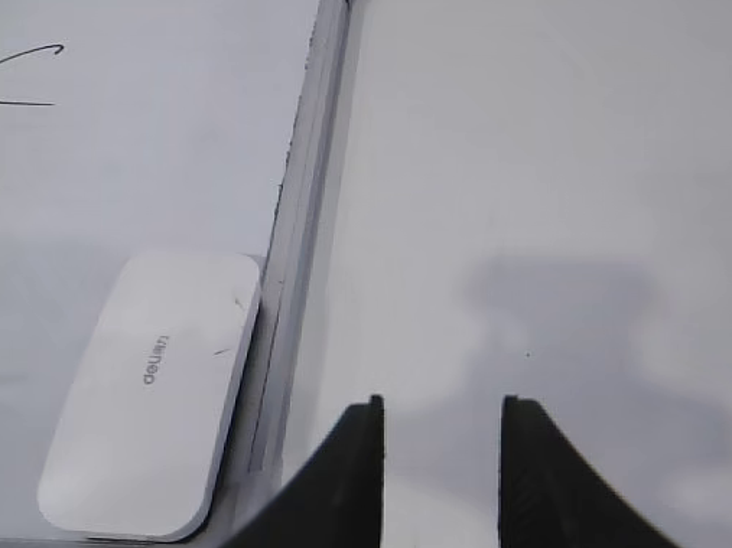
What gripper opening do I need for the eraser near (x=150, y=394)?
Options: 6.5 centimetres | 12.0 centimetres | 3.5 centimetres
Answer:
6.5 centimetres
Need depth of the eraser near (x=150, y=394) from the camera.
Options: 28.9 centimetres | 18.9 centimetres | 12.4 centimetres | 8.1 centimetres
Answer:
28.9 centimetres
